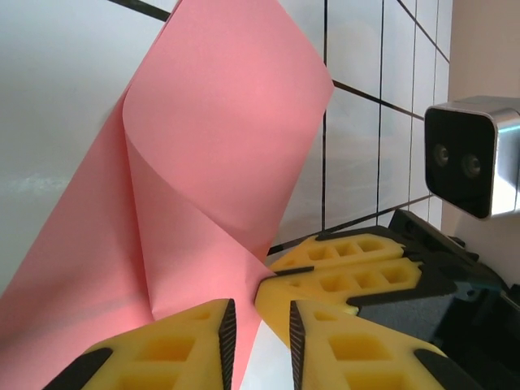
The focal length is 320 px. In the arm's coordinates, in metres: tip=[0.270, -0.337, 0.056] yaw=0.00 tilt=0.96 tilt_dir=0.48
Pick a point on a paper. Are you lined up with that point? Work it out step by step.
Paper: pixel (163, 223)
Where the gripper would land if lowered straight down: (171, 282)
Gap right in the picture ≈ -0.002 m
Gap up in the picture ≈ 0.022 m
Picture right, in the arm's axes = (cos(yaw), sin(yaw)) = (cos(0.00), sin(0.00)) = (1.000, 0.000)
Picture up, in the arm's axes = (-sin(yaw), cos(yaw)) = (0.000, 1.000)
Move = gap right × picture right + gap up × picture up = -0.002 × (1.000, 0.000) + 0.022 × (0.000, 1.000) = (-0.002, 0.022) m
Goal = tip + move = (0.270, -0.337) + (-0.002, 0.022) = (0.268, -0.315) m
Length of the move = √((-0.002)² + 0.022²) = 0.022 m
Lined up (within 0.02 m)? 0.022 ≥ 0.02, so no
